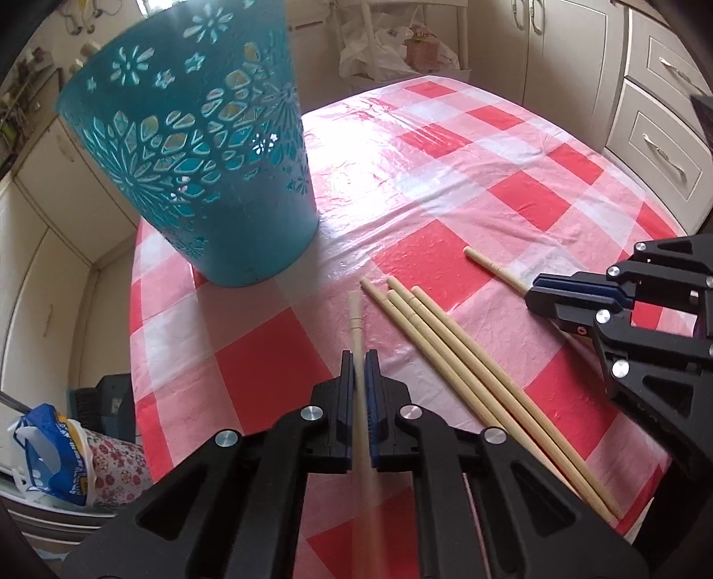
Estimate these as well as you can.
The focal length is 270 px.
Query: For the spot at (228, 259) and the spot at (320, 252), which is farther from the camera? Answer in a sentence.
Result: The farther one is the spot at (320, 252).
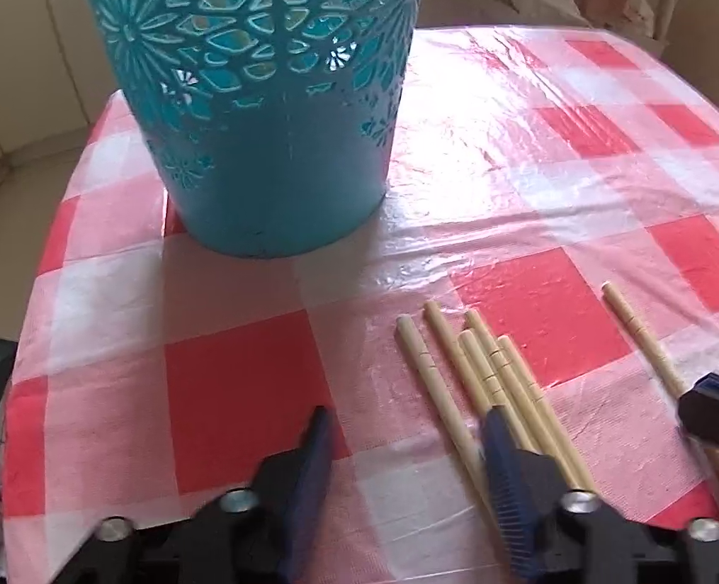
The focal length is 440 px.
Query: For the spot at (504, 324) and the spot at (409, 501), which is farther from the camera? Answer in a sentence.
Result: The farther one is the spot at (504, 324).
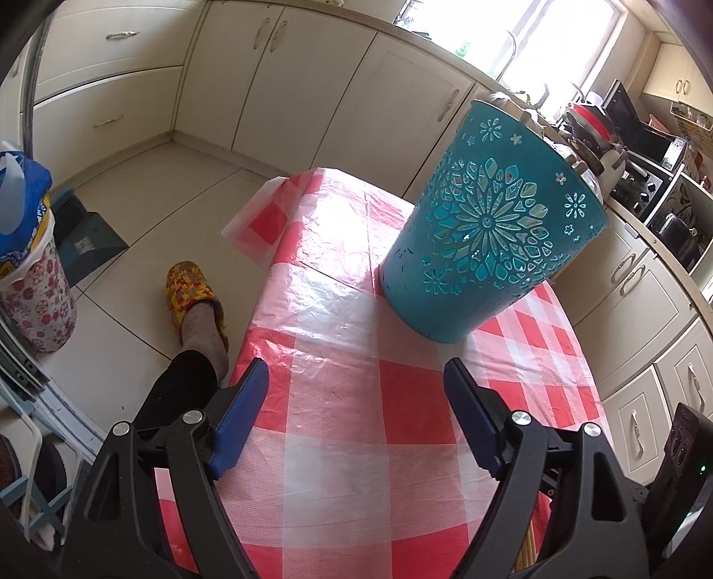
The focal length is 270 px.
Query: For the spot at (207, 302) and the spot at (475, 344), which is farther from the camera? Answer in a sentence.
Result: The farther one is the spot at (207, 302).
